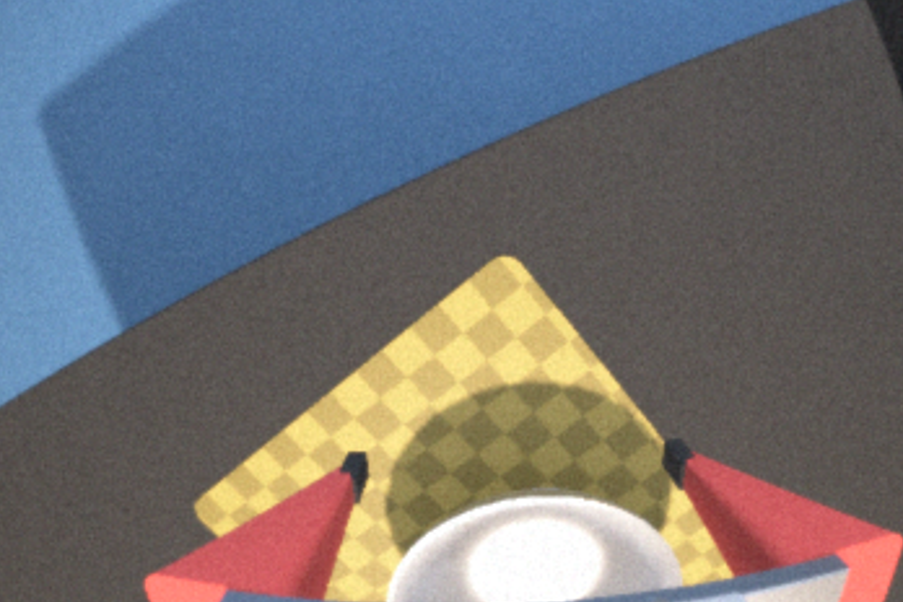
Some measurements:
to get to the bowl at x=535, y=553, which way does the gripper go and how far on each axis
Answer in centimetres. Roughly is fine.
3 right, then 15 down, then 15 forward
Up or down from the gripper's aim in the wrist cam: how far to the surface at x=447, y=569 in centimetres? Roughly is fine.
15 down
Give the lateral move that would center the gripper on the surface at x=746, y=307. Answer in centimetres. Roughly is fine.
15 right
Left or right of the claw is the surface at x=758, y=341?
right
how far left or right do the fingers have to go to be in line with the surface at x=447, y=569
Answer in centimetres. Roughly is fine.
3 left
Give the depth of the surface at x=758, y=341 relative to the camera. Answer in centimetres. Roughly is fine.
31
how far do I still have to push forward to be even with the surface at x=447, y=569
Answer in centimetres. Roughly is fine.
15
